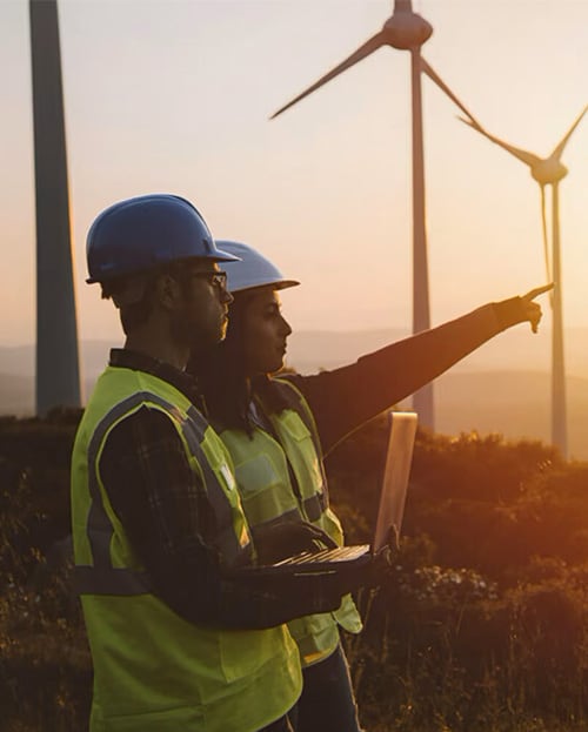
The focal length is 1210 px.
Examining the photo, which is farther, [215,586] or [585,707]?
[585,707]

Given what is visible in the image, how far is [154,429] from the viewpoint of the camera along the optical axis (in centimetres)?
234

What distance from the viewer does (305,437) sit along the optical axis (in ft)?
11.1

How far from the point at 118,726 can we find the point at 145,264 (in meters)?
0.98

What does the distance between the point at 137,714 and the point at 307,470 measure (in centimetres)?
98

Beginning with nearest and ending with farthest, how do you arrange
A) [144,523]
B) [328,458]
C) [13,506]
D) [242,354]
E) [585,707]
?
[144,523] → [242,354] → [585,707] → [13,506] → [328,458]

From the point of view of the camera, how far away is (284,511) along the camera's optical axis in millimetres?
3137

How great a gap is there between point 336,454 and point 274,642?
12.8 meters

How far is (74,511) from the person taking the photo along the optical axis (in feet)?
8.34

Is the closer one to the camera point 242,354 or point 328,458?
point 242,354

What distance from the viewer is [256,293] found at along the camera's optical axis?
3.41 metres

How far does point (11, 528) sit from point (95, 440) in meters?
9.48

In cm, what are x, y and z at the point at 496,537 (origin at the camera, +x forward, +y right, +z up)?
(1109, 186, -158)

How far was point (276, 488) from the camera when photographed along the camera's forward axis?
3.14m

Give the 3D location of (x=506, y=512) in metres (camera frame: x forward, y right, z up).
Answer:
(11.82, 2.08, -1.44)

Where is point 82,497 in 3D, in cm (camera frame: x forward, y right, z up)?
(248, -43, -27)

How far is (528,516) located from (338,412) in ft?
27.5

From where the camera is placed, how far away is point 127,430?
92.0 inches

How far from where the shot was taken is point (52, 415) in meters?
20.2

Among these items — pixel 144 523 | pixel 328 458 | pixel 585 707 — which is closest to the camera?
pixel 144 523

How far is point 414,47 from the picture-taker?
27141mm

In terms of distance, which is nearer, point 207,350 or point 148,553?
point 148,553

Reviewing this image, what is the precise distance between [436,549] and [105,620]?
867cm
